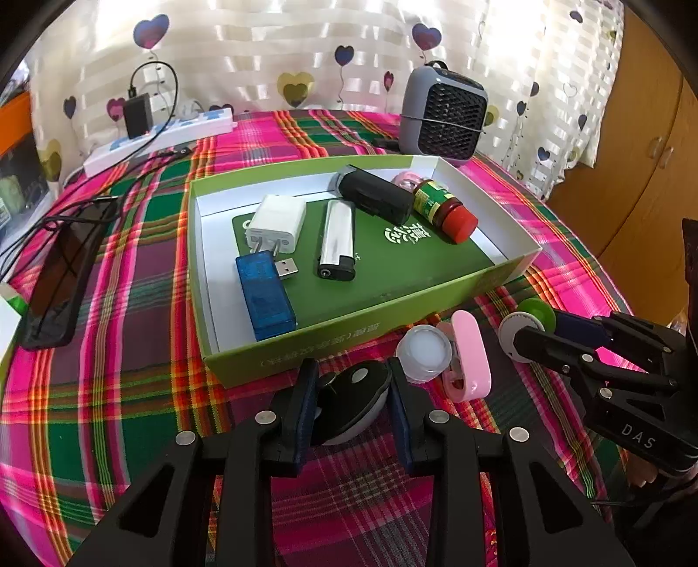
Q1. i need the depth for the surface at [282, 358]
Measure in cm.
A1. 11.3 centimetres.

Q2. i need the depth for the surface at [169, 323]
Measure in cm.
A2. 12.9 centimetres.

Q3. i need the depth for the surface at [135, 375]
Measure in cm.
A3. 10.7 centimetres.

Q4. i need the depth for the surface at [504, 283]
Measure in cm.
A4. 18.5 centimetres.

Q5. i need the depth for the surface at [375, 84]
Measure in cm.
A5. 41.1 centimetres.

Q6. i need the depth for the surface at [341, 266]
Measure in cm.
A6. 15.8 centimetres.

